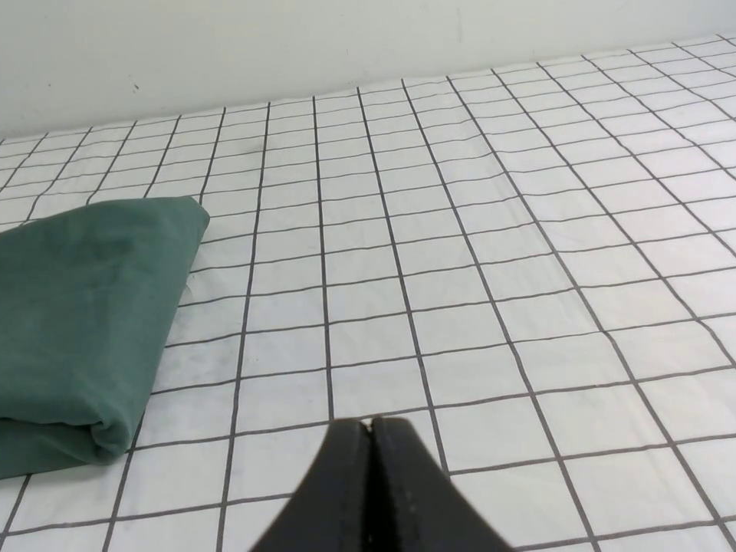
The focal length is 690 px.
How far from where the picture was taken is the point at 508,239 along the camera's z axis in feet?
1.485

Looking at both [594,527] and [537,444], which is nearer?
[594,527]

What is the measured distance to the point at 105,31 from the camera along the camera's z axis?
0.704m

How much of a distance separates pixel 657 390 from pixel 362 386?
13.8cm

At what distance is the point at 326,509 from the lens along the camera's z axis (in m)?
0.084

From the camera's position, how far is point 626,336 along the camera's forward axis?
0.358m

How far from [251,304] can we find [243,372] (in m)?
0.064

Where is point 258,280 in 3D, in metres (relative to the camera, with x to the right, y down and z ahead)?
(-0.070, 0.003, 0.444)

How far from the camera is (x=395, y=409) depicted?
332 millimetres

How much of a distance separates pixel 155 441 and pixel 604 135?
42.7 cm

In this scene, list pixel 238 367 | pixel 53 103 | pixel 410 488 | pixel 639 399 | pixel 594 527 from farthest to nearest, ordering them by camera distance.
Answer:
pixel 53 103
pixel 238 367
pixel 639 399
pixel 594 527
pixel 410 488

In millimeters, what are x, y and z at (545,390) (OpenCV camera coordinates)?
(84, 54, 331)

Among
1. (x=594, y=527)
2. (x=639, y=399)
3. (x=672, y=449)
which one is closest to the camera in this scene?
(x=594, y=527)

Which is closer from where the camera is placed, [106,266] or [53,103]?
[106,266]

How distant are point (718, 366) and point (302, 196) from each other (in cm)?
31.9

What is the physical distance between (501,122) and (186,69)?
0.337 metres

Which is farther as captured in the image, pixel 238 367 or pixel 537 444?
pixel 238 367

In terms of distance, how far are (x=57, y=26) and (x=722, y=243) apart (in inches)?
24.94

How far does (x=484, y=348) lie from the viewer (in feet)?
1.188

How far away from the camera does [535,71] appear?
731mm

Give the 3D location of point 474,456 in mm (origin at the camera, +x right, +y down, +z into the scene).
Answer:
(46, 78, 302)

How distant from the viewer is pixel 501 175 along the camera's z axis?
0.535 m

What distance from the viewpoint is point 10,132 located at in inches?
29.58
